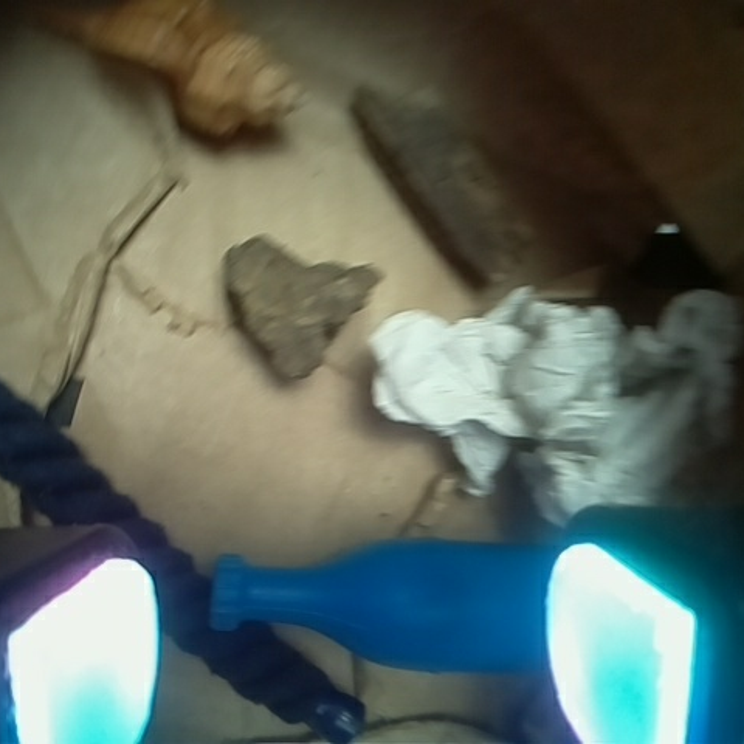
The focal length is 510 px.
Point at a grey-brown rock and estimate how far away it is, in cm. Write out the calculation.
Position in the image: (292, 304)
Endpoints: (228, 249), (337, 330)
Apparent size = sqrt((337 - 228)^2 + (330 - 249)^2) = 136 px
Physical size: about 3.4 cm
Distance = focal length * physical size / apparent size = 510 * 3.4 / 136 = 12.8 cm
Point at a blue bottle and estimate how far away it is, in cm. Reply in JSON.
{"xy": [402, 606], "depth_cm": 12.0}
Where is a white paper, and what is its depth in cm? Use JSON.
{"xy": [541, 386], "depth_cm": 12.1}
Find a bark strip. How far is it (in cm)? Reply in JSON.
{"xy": [442, 154], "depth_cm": 14.4}
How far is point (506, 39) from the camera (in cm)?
13.0
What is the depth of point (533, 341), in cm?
12.5
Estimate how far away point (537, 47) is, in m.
0.125
